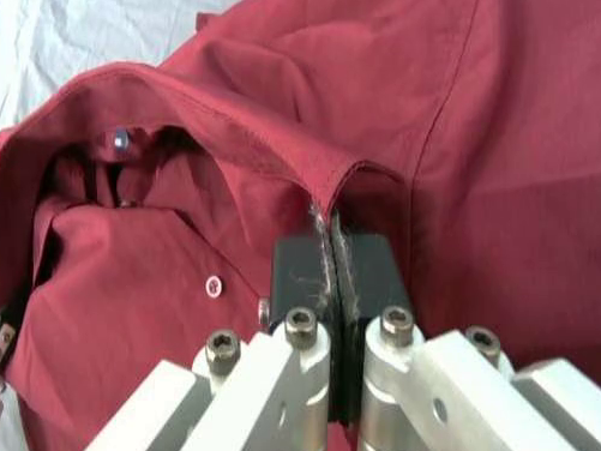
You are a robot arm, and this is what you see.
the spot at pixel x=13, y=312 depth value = 11in.
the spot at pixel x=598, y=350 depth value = 7in.
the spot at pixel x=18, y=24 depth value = 19in.
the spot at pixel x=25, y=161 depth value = 10in.
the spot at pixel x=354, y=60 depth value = 9in.
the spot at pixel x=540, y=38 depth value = 8in.
